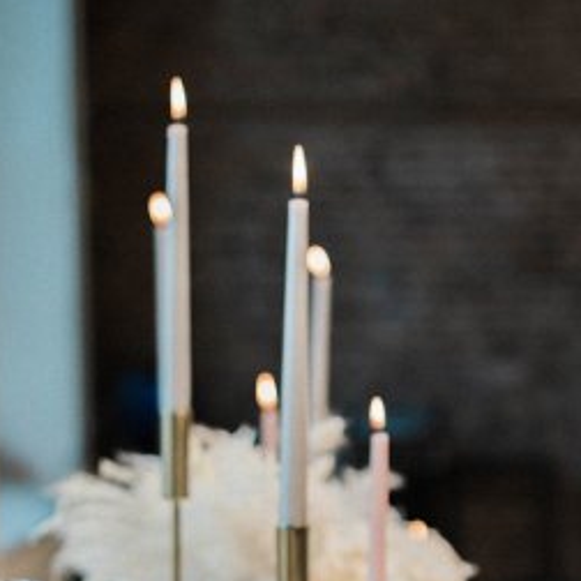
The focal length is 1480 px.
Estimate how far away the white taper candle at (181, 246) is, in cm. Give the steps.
Opposite edges: (177, 75), (181, 416)
Real size ≈ 28.7 cm
Apparent size = √((181 - 177)² + (416 - 75)²) = 341 px
Depth = focal length · real size / apparent size = 1480 · 28.7 / 341 = 124.6 cm
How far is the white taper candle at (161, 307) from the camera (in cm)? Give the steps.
Opposite edges: (159, 192), (159, 421)
Real size ≈ 20.3 cm
Apparent size = 421 - 192 = 229 px
Depth = focal length · real size / apparent size = 1480 · 20.3 / 229 = 131.2 cm
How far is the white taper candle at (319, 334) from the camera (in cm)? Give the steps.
Opposite edges: (320, 246), (319, 422)
Real size ≈ 20.9 cm
Apparent size = √((320 - 319)² + (422 - 246)²) = 176 px
Depth = focal length · real size / apparent size = 1480 · 20.9 / 176 = 175.7 cm
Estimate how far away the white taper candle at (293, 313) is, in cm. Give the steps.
Opposite edges: (298, 144), (291, 527)
Real size ≈ 26.2 cm
Apparent size = √((298 - 291)² + (527 - 144)²) = 383 px
Depth = focal length · real size / apparent size = 1480 · 26.2 / 383 = 101.2 cm
